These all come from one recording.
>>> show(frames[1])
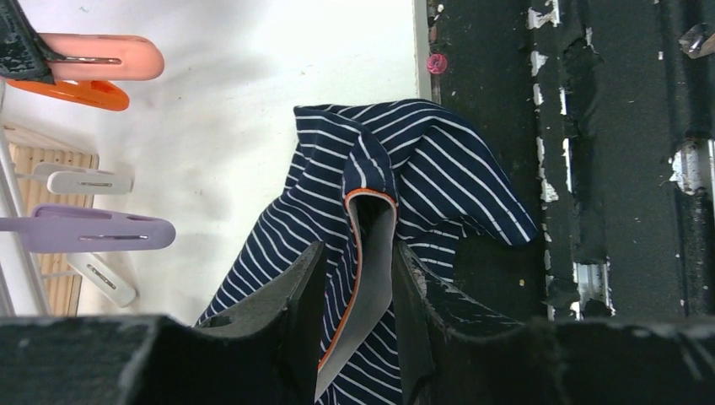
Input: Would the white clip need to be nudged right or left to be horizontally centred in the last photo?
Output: right
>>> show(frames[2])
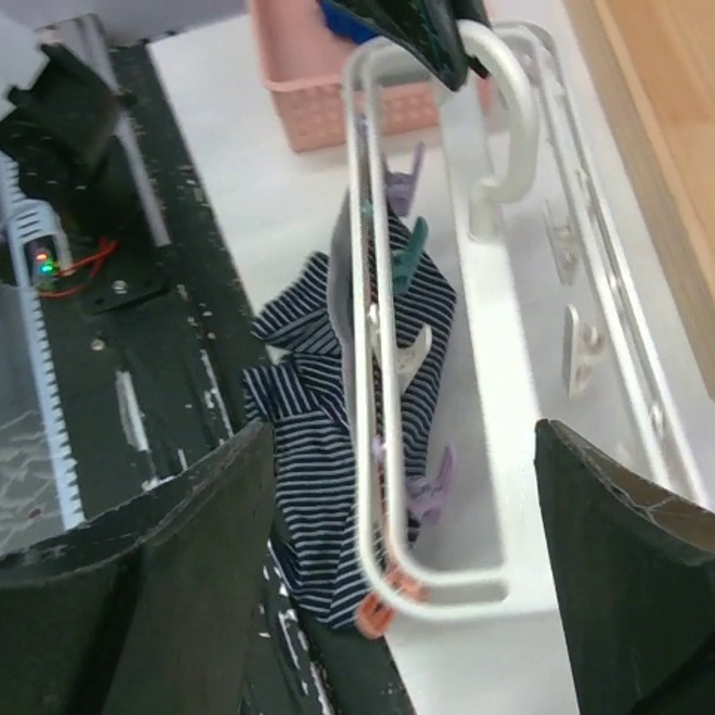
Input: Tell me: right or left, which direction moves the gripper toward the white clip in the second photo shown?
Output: right
